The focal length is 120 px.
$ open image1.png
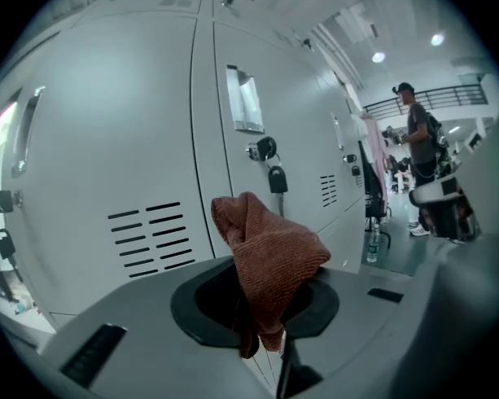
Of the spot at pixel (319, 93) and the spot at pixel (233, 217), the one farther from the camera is the spot at pixel (319, 93).
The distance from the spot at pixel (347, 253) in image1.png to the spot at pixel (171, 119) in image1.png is 0.518 metres.
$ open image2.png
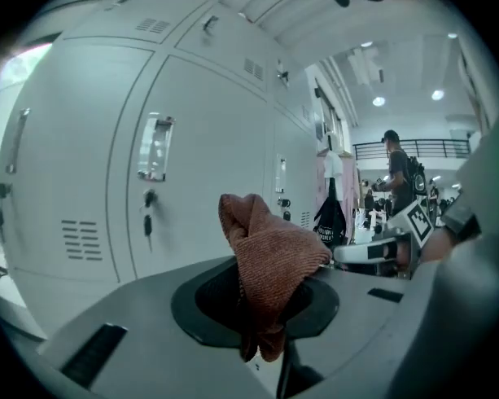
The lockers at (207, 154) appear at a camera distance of 0.206 metres.
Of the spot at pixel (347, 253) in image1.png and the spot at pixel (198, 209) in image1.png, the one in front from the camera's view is the spot at pixel (198, 209) in image1.png.
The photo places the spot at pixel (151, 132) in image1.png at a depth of 0.086 metres.
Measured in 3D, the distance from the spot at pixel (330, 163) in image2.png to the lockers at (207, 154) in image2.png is 1.180 metres.
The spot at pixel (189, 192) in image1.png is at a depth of 0.108 metres.
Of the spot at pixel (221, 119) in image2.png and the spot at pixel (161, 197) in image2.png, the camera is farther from the spot at pixel (221, 119) in image2.png.
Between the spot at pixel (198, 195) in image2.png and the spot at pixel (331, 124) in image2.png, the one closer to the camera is the spot at pixel (198, 195) in image2.png.
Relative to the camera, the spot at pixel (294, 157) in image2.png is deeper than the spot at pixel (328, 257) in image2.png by 0.308 metres.
